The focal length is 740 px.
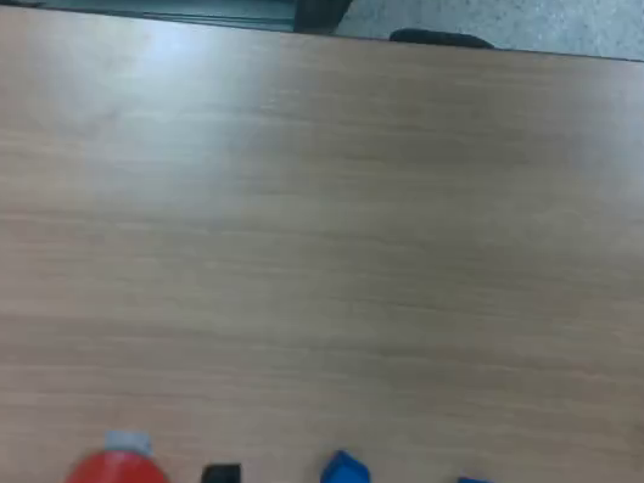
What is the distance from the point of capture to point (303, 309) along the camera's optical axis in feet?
1.742

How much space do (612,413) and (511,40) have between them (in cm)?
85.9

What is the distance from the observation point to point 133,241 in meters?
0.517

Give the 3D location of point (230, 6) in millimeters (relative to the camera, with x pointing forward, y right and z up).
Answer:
(1047, -129, 333)

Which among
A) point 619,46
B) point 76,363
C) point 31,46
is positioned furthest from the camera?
point 619,46

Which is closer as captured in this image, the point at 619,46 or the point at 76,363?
the point at 76,363

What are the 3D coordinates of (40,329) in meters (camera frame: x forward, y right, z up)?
(0.523, -0.198, -0.062)

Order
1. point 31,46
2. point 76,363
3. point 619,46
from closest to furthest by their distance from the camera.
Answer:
1. point 31,46
2. point 76,363
3. point 619,46

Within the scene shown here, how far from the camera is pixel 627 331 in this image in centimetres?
54.6

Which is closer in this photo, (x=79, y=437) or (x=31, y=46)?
(x=31, y=46)

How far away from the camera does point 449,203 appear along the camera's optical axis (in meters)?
0.525

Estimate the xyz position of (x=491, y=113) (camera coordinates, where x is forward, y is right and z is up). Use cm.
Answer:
(51.6, 11.6, 8.8)

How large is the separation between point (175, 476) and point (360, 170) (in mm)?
259

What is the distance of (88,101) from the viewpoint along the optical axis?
19.71 inches

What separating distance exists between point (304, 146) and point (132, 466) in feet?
0.825

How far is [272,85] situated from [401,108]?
0.090 metres

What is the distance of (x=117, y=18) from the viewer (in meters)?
0.493

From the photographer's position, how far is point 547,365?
1.794ft

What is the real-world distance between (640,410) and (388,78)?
302 mm

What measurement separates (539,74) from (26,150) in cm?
35.4

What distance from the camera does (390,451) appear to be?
0.551 m

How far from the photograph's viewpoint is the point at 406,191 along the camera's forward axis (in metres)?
0.522

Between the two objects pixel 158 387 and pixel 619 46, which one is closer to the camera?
pixel 158 387
